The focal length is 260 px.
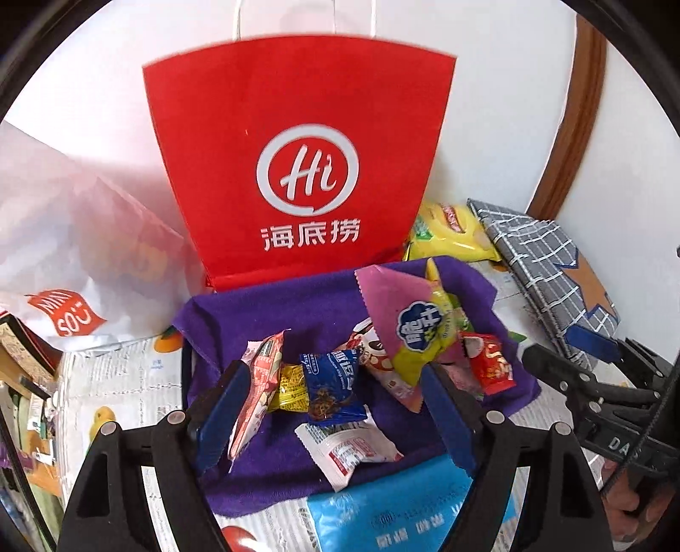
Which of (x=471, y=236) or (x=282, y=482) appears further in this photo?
(x=471, y=236)

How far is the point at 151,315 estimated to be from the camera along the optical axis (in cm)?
22.8

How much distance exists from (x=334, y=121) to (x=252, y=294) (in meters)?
0.19

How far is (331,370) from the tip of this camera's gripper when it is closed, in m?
0.06

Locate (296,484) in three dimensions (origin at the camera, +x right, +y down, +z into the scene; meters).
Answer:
(-0.030, 0.149, 0.164)

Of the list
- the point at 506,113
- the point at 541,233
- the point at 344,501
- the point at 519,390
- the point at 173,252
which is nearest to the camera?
the point at 344,501

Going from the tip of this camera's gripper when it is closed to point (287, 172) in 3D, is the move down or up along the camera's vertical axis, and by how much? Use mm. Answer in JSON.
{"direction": "up", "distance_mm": 133}

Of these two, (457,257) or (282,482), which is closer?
(282,482)

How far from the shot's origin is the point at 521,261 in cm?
30.4

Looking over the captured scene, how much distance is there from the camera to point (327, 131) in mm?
168

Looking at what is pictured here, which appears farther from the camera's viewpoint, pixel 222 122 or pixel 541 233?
pixel 541 233

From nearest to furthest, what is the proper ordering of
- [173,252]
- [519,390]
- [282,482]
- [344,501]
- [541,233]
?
1. [344,501]
2. [282,482]
3. [519,390]
4. [173,252]
5. [541,233]

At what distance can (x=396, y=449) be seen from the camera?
0.19 meters

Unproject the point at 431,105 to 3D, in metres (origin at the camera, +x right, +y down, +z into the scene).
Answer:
(0.077, -0.152, 0.158)

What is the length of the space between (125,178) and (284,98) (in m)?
0.24

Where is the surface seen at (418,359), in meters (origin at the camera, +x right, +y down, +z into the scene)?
(0.065, 0.050, 0.191)

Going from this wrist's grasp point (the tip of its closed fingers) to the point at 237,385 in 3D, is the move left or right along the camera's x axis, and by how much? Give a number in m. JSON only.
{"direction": "left", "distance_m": 0.038}

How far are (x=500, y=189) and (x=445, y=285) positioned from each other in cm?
30.8

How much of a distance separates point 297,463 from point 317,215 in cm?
22.4

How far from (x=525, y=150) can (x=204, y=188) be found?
0.56m

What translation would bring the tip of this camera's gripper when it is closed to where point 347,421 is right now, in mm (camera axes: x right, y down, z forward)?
(10, 66, 62)

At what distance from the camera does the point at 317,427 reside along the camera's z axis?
7.72 inches

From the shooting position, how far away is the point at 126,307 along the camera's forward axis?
0.20 meters

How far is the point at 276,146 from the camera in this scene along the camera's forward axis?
0.557 feet

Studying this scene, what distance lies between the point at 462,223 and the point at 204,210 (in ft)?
1.15

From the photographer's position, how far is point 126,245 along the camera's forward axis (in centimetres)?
18.2

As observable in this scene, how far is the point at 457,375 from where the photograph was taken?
0.725 ft
